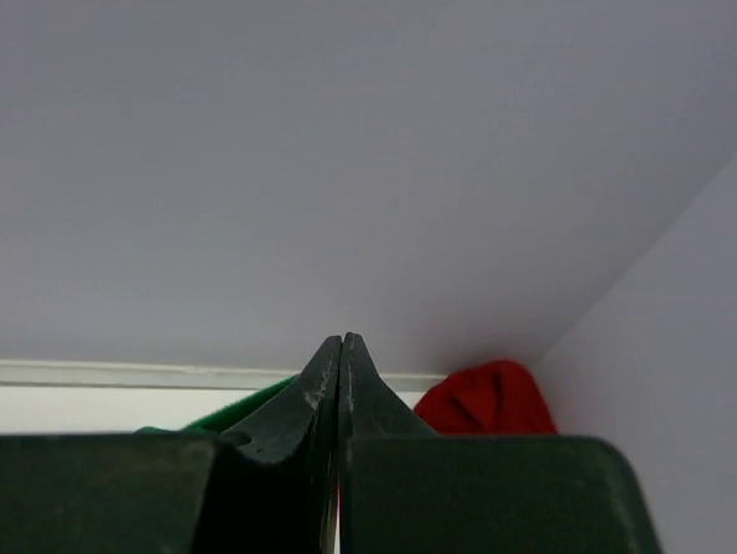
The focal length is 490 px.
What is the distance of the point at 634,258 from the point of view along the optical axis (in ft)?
2.186

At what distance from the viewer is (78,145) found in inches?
17.16

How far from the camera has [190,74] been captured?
407 mm

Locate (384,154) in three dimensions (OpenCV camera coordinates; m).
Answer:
(0.016, -0.122, 0.491)

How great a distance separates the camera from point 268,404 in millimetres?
92

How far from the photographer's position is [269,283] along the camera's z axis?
59.8cm

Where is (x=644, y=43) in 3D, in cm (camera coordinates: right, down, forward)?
(25.1, -21.2, 44.5)

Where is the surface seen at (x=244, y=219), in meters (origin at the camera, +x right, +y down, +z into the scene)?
(-0.133, -0.061, 0.524)

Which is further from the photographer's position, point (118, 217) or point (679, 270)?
point (679, 270)

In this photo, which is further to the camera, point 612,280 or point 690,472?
point 612,280

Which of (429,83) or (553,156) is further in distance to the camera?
(553,156)

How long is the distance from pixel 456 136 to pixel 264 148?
18.9 cm

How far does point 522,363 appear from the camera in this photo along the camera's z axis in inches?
32.52

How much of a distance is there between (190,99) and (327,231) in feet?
0.650

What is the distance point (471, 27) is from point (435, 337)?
1.433 ft

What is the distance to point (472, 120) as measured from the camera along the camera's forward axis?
1.568ft

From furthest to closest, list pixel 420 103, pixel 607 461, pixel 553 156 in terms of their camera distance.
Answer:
pixel 553 156 → pixel 420 103 → pixel 607 461

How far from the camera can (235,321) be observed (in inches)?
25.10

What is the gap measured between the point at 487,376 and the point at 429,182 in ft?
1.247

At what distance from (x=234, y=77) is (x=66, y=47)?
0.129m

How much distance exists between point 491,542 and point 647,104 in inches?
22.38

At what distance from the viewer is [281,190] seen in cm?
50.3

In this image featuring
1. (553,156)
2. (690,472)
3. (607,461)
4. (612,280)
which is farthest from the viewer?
(612,280)
